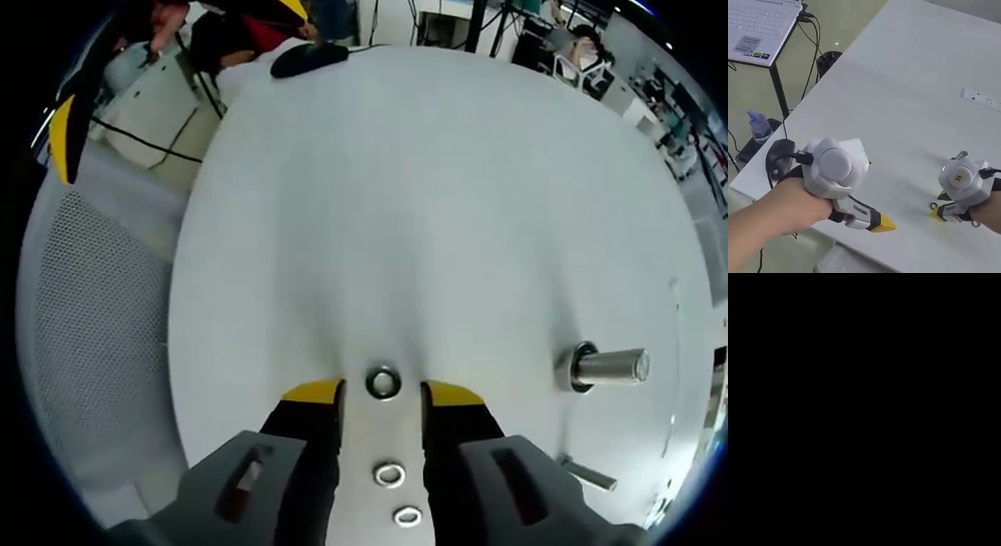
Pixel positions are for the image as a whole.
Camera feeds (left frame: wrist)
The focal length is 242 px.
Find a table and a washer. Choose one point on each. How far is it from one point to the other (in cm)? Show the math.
Table: at (342, 171), depth: about 15.9 cm
Washer: at (383, 383), depth: about 11.8 cm
Difference across the image: about 13.4 cm
Depth difference = 15.9 - 11.8 = 4.1 cm
Distance = sqrt(difference across the image^2 + depth difference^2) = sqrt(13.4^2 + 4.1^2) = 14.0 cm
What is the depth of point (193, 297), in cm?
13.4
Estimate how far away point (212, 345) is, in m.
0.125
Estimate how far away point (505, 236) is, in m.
0.141
